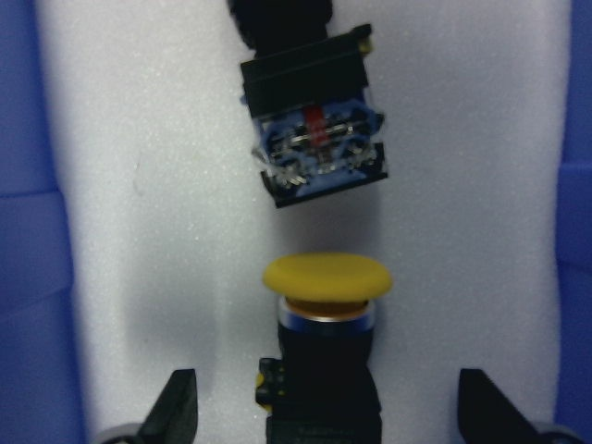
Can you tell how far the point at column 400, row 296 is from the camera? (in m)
Depth: 0.152 m.
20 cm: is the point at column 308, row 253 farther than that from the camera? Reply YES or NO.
NO.
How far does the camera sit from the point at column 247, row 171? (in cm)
Depth: 14.6 cm.
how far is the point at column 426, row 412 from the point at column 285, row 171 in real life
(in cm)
10.5 cm
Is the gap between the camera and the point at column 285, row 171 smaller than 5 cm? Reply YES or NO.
NO.
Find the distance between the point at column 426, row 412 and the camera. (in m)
That's 0.156 m.
